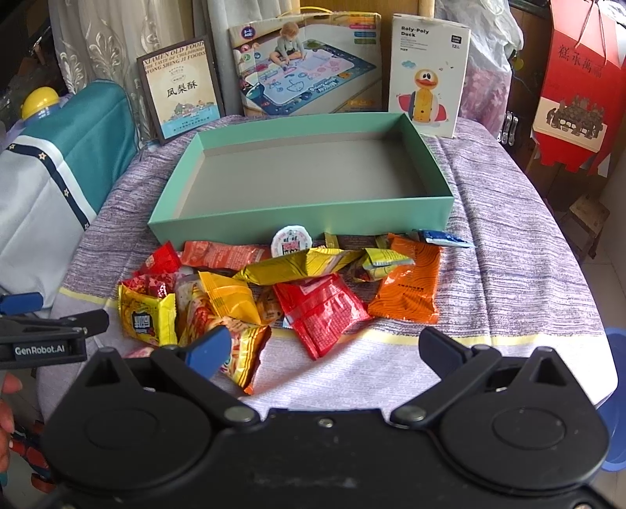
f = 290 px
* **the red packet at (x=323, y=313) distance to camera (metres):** 0.269
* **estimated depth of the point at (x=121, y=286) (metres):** 0.279
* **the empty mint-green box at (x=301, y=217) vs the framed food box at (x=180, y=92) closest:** empty mint-green box
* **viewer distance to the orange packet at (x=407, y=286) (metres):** 0.279
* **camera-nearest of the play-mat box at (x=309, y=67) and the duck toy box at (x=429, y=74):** duck toy box
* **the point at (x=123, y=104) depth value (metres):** 0.493
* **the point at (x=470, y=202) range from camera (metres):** 0.377
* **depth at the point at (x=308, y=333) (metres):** 0.271
